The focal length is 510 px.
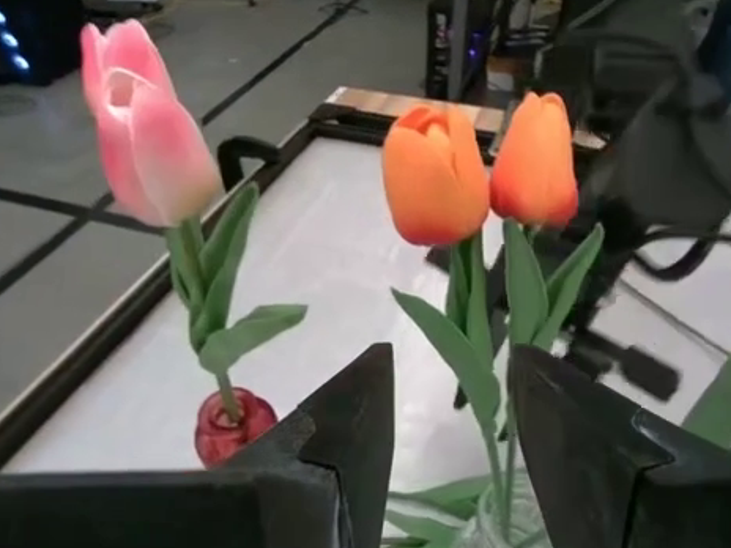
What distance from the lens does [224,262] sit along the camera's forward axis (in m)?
0.207

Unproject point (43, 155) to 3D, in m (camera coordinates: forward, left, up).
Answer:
(2.512, 1.505, 0.558)

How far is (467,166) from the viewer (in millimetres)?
158

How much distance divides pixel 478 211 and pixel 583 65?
8.81 inches

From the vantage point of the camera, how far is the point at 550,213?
0.175m

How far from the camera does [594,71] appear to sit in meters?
0.315

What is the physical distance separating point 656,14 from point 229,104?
2.767 m

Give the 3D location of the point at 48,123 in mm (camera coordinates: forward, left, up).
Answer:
(2738, 1616, 769)

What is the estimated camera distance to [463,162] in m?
0.157

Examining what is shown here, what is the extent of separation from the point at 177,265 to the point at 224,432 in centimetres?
13.3

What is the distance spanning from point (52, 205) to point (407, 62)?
2103 millimetres

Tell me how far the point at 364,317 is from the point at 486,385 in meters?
0.334

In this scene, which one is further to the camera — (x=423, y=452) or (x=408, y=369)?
(x=408, y=369)

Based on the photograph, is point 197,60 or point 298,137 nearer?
point 298,137

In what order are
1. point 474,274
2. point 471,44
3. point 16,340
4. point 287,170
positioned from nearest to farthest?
1. point 474,274
2. point 287,170
3. point 16,340
4. point 471,44

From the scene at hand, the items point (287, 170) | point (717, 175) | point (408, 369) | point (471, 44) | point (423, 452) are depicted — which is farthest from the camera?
point (471, 44)

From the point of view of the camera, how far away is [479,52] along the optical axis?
229.8cm

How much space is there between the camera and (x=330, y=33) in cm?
356.0

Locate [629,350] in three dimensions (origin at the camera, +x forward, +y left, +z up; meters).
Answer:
(0.290, -0.157, -0.045)

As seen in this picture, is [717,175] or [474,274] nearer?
[474,274]

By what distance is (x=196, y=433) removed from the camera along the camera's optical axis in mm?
316

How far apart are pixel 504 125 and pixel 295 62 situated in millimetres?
2721

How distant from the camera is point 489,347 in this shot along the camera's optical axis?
8.02 inches
